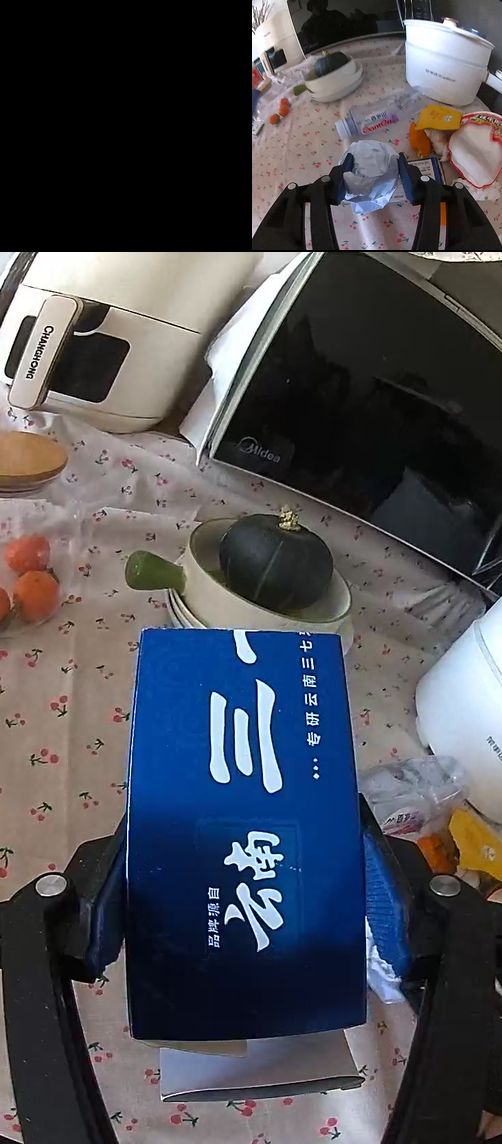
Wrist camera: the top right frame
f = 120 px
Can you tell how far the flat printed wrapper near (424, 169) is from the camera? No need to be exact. 144 millimeters.
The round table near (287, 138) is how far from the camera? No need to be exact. 236 millimeters.
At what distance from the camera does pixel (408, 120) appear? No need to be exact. 226 millimeters.
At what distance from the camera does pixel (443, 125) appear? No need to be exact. 149 millimeters.
